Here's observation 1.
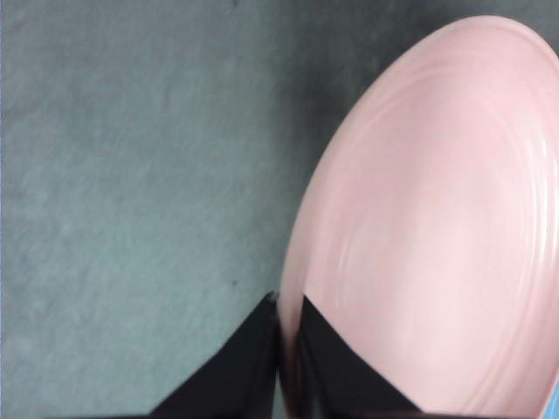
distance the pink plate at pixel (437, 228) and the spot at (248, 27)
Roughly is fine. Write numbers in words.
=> twenty-five centimetres
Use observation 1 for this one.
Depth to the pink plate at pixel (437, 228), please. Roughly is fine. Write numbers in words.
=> seventeen centimetres
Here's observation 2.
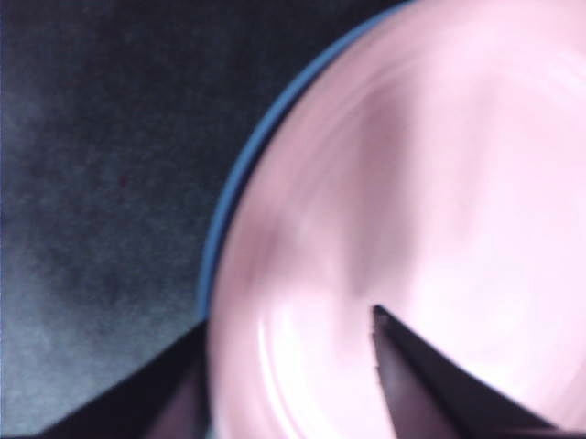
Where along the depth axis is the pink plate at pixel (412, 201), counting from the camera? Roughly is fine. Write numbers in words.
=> twelve centimetres
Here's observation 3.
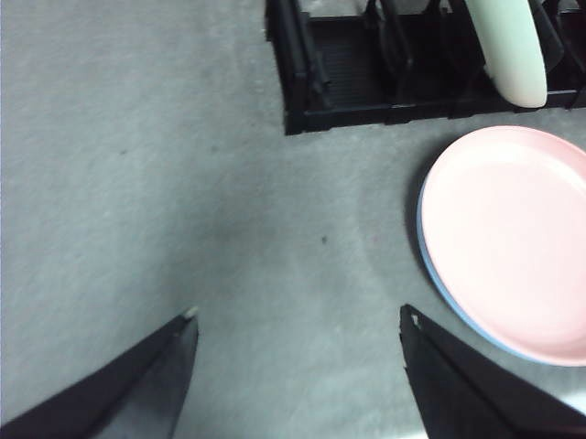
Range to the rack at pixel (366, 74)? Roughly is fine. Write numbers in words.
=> forty centimetres
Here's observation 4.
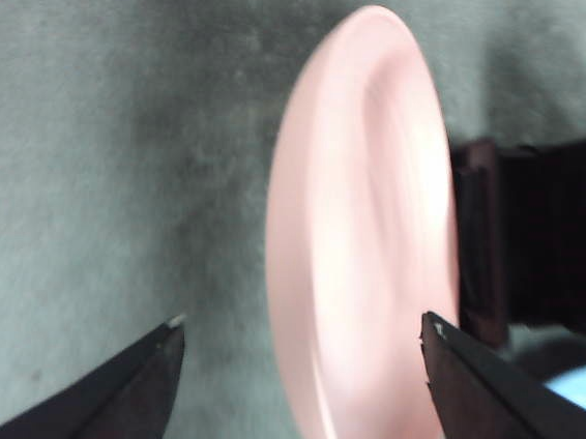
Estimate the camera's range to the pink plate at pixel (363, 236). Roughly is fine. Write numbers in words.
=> twenty-five centimetres
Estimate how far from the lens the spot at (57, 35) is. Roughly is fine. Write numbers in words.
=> twenty-six centimetres
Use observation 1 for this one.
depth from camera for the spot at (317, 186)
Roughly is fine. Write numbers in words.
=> fifteen centimetres
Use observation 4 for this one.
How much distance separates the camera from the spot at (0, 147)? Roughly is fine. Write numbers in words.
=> twenty-six centimetres
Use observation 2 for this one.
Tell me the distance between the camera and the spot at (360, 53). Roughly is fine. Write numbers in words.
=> eleven centimetres
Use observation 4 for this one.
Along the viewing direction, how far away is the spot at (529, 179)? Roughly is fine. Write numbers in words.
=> twenty-nine centimetres
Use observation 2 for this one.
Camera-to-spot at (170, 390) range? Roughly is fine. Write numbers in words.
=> eight centimetres
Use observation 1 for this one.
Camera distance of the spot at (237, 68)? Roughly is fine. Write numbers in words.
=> thirty-four centimetres
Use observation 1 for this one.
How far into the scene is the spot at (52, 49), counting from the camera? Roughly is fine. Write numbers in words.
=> thirty-five centimetres
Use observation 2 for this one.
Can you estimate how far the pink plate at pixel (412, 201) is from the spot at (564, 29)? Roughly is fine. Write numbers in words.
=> seven centimetres
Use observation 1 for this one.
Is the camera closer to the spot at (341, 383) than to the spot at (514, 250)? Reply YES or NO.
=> YES
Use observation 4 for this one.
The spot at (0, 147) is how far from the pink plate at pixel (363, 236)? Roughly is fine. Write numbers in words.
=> twenty centimetres
